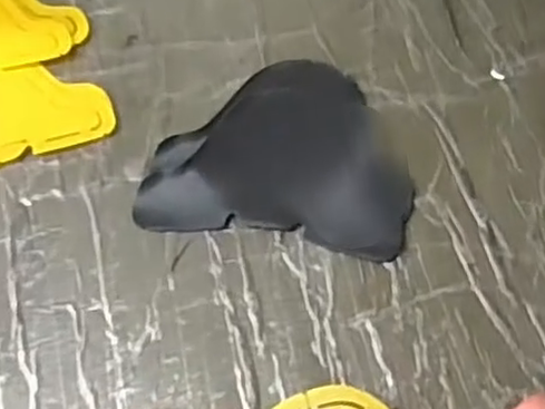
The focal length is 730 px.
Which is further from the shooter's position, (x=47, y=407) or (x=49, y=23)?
(x=49, y=23)

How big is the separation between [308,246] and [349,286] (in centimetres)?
3.0

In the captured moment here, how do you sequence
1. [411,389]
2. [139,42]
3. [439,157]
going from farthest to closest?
[139,42] → [439,157] → [411,389]

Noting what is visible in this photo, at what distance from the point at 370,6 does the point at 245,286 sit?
0.189 meters

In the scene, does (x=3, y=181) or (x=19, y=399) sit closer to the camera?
(x=19, y=399)

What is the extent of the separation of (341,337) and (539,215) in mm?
121

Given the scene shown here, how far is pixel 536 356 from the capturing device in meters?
0.353

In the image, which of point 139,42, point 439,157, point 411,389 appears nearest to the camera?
point 411,389

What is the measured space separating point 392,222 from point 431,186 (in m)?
0.030

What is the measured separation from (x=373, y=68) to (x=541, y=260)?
0.479ft

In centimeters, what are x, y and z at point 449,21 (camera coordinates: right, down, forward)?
(10.9, -11.2, 43.2)

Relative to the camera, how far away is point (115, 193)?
417 mm

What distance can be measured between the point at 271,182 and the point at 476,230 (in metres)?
0.113

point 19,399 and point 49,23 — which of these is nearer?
point 19,399

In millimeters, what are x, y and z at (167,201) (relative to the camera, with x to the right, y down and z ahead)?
(-54, -3, 409)

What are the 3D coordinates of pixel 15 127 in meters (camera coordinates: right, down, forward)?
(-0.144, -0.046, 0.440)

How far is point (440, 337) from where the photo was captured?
36.4cm

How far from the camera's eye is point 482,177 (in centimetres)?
39.1

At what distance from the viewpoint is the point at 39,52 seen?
456 millimetres

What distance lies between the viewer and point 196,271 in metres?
0.395

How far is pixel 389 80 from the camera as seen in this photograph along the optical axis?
0.422m

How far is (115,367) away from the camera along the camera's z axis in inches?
15.03

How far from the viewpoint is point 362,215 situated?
1.287 feet
